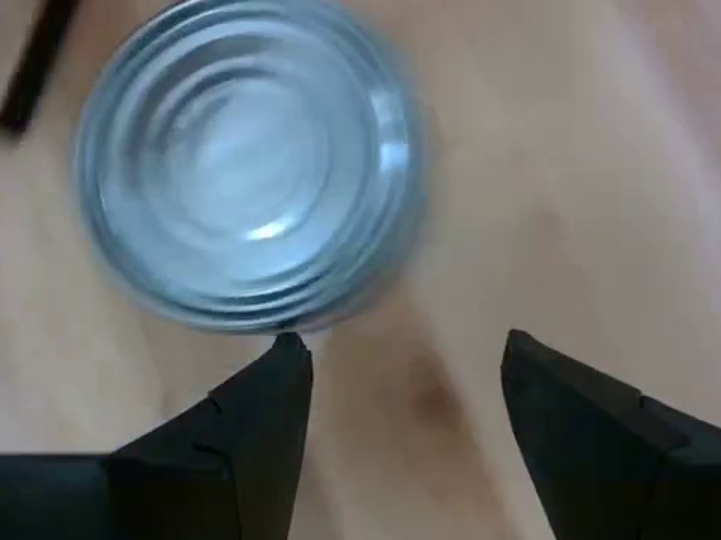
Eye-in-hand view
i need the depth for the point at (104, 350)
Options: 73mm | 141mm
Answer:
141mm
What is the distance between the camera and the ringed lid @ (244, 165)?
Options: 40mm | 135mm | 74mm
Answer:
135mm
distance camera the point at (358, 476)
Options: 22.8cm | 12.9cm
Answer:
12.9cm
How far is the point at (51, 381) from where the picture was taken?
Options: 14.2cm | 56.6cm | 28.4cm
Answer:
14.2cm
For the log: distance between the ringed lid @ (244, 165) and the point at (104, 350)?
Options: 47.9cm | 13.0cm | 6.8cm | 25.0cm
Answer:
6.8cm
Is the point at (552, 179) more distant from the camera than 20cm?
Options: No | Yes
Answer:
No
